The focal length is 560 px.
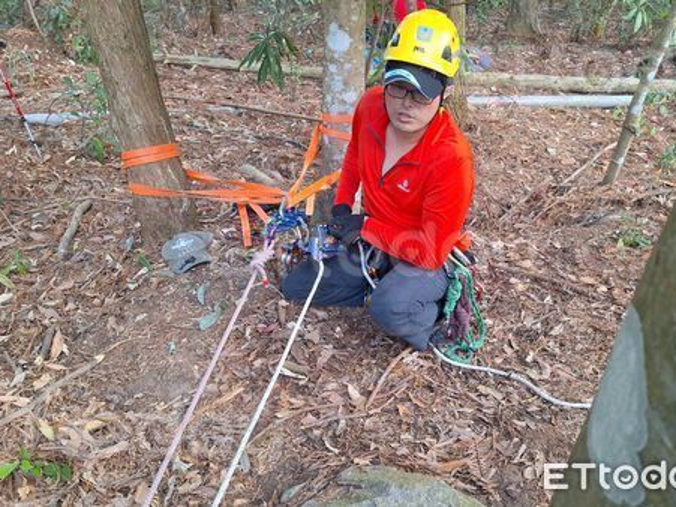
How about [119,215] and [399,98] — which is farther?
[119,215]

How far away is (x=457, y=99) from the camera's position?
4.71m

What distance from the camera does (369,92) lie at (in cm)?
272

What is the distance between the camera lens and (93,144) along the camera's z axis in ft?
13.9

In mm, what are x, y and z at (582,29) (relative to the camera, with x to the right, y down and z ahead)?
(3667, -3361, 8200)

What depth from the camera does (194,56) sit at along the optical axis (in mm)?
7010

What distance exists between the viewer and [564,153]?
481 centimetres

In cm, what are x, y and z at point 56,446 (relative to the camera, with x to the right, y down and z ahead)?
(-115, 79, 236)

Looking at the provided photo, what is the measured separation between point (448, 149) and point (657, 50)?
2.11 metres

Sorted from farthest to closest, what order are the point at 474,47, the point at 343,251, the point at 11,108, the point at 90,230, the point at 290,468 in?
the point at 474,47 → the point at 11,108 → the point at 90,230 → the point at 343,251 → the point at 290,468

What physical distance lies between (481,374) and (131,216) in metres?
2.33

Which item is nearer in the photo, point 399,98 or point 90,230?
point 399,98

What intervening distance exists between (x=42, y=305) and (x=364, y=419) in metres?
1.84

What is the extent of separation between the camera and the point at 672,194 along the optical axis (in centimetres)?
395

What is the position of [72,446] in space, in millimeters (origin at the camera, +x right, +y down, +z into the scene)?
(-1083, 789, 2350)

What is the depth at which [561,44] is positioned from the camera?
8.03m

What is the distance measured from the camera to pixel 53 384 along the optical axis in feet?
8.61

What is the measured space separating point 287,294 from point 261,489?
1.07 metres

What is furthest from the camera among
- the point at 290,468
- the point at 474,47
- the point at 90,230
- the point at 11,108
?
the point at 474,47

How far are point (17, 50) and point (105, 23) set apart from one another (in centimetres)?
462

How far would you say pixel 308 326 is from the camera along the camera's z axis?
289 centimetres

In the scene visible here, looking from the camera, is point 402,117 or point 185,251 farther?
point 185,251

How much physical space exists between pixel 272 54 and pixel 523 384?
2.68 m
